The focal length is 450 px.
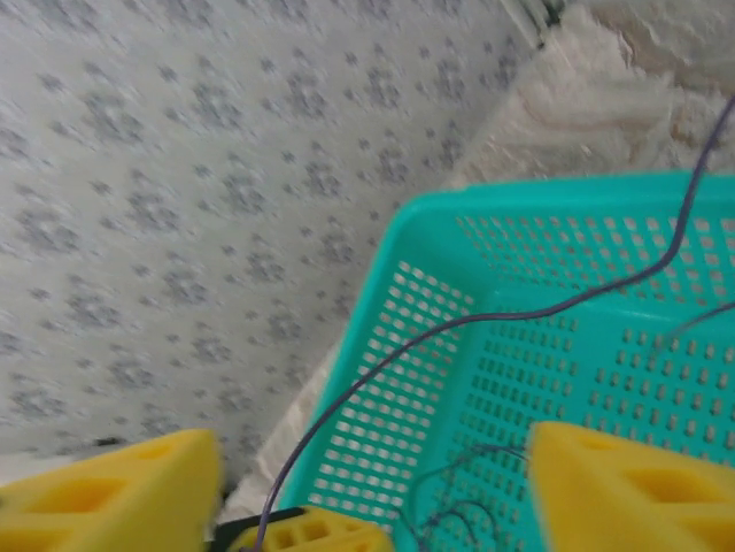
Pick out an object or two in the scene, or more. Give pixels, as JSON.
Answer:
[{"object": "thin dark strand", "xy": [517, 314]}]

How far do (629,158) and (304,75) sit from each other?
297 mm

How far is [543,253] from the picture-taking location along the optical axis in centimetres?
29.9

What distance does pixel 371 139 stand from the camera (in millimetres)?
494

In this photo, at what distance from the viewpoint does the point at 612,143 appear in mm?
359

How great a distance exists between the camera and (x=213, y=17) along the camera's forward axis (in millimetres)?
378

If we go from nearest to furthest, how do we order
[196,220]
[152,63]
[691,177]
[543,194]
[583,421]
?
[691,177] < [543,194] < [583,421] < [152,63] < [196,220]

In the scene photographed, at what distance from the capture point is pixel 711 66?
0.33m

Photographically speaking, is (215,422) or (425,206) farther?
(215,422)

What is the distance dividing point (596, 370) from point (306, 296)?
0.34 metres

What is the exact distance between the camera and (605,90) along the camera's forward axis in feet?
1.26

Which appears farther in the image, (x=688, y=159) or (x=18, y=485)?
(x=688, y=159)

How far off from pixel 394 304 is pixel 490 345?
89 millimetres

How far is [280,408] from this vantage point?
60.1cm

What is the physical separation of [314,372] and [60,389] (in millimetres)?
283

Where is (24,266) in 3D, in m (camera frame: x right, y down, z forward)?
(-0.304, -0.009, 0.392)

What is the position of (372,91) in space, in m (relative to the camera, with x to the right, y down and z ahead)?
(0.004, -0.195, 0.471)

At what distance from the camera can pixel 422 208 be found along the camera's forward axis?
1.080ft
